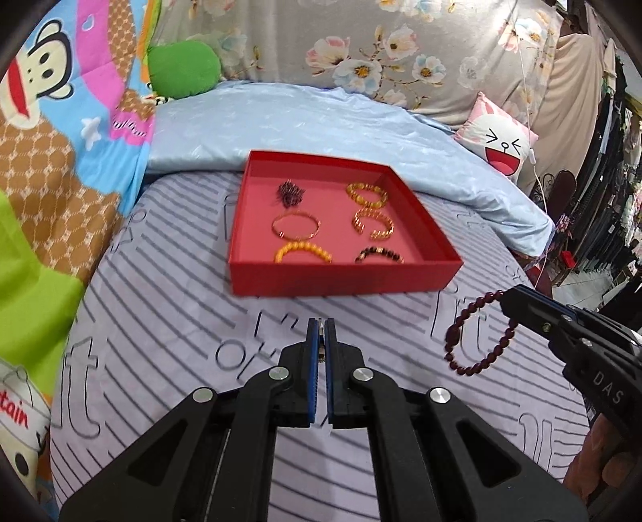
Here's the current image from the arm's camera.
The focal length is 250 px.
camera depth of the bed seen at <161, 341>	172 mm.
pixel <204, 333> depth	190 mm.
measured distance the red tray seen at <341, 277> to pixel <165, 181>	327 mm.
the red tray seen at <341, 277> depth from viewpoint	221 mm.
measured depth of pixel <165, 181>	331 mm.
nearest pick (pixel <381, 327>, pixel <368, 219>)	Pixel <381, 327>.
